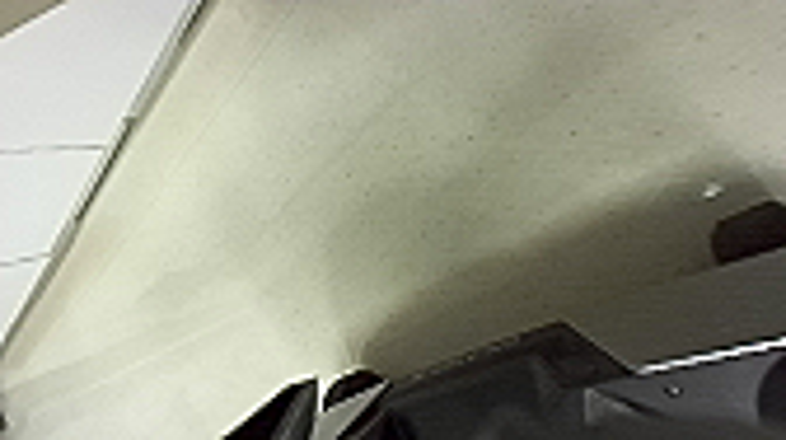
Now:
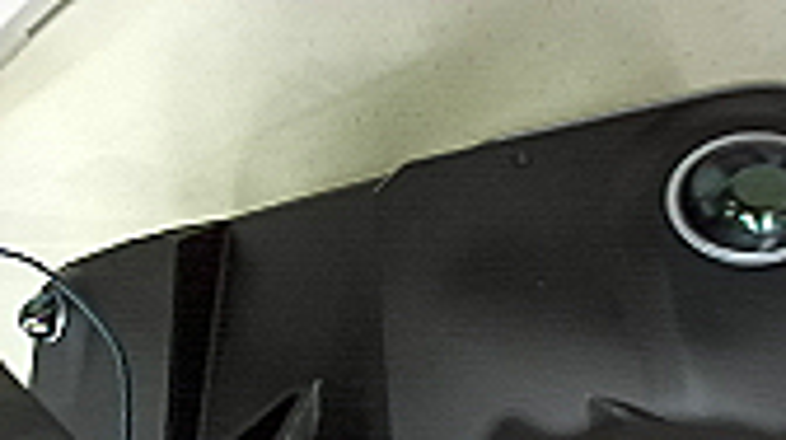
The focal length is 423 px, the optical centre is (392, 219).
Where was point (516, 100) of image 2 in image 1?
[565, 189]
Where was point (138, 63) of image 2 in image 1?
[195, 228]
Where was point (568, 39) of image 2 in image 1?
[593, 125]
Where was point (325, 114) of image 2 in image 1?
[390, 238]
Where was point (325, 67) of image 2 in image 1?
[373, 197]
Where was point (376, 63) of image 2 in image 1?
[419, 183]
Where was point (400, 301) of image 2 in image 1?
out of view
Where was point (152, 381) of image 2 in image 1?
out of view
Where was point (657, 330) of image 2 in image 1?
out of view
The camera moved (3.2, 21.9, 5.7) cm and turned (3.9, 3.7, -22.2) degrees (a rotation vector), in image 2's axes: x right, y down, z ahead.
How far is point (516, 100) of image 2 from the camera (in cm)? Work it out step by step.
Match in image 1: (565, 189)
Lens distortion: small
Corrected for the turn = (565, 189) rotated by (-3.9, -3.7, 22.2) degrees = (528, 278)
Shift in y = 278 - 100 = 178 px
Pixels from centre = 278 - 219 = 59 px
Depth = (focal length * move down - pixels from centre * move ahead) / shift = (423 * 21.9 - 59 * 5.7) / 178 = (9263.7 - 336.3) / 178 = 8927.4 / 178 = 50.2 cm
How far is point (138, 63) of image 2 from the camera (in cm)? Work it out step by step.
Match in image 1: (195, 228)
Lens distortion: small
Corrected for the turn = (195, 228) rotated by (-3.9, -3.7, 22.2) degrees = (168, 174)
Shift in y = 174 - 63 = 111 px
Pixels from centre = 174 - 219 = -45 px
Depth = (focal length * move down - pixels from centre * move ahead) / shift = (423 * 21.9 - (-45) * 5.7) / 111 = (9263.7 - (-256.5)) / 111 = 9520.2 / 111 = 85.8 cm
